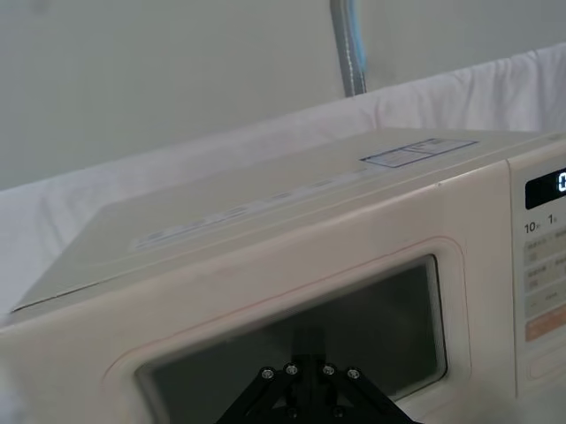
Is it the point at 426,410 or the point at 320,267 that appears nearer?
the point at 320,267

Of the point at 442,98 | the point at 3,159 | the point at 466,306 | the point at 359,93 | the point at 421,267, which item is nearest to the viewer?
the point at 421,267

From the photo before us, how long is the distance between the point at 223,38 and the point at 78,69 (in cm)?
29.5

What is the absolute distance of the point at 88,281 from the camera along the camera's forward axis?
0.714 feet

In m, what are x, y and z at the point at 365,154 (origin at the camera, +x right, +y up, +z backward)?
(0.091, 0.067, -0.398)

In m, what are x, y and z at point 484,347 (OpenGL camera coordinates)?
(0.173, -0.117, -0.302)

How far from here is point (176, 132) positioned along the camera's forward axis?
754mm

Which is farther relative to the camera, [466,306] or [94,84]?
[94,84]

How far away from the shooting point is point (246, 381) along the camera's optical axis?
242 mm

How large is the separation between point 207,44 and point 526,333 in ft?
2.411

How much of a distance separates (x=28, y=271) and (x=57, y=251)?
49 mm

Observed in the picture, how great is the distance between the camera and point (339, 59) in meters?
0.807

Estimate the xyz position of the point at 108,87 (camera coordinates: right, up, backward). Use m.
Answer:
(-0.359, 0.256, -0.705)

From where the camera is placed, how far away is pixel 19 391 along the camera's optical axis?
0.193 meters

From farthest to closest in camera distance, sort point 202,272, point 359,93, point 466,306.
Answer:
point 359,93 > point 466,306 > point 202,272

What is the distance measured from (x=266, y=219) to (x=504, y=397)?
290 mm

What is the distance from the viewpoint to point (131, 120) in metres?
0.728

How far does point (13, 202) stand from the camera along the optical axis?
484mm

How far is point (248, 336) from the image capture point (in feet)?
0.758

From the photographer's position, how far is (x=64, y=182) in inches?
19.73

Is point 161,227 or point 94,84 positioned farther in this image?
point 94,84

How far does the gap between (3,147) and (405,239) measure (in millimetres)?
783

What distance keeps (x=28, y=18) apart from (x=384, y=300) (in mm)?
798
